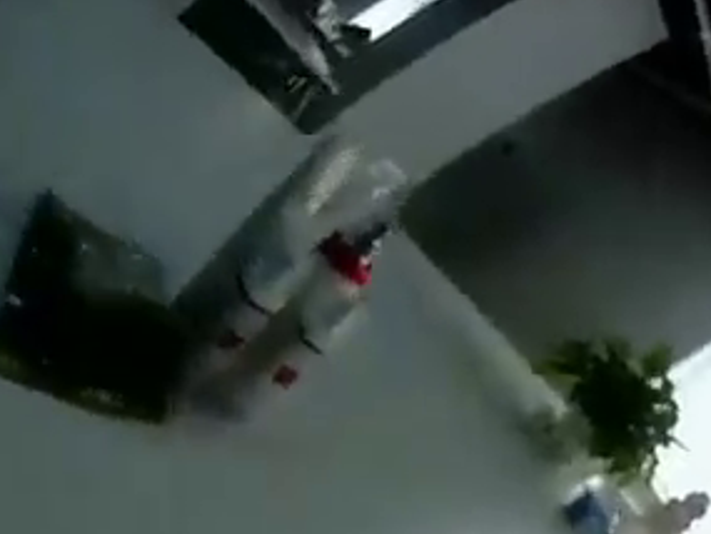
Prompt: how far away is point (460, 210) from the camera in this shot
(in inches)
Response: 134.1in

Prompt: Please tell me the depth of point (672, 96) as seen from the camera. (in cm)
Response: 300.2cm

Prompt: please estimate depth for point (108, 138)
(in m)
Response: 0.449m

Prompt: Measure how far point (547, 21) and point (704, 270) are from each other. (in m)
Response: 1.558m

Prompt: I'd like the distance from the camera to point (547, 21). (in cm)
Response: 243.2cm

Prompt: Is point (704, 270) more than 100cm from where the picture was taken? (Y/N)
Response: Y

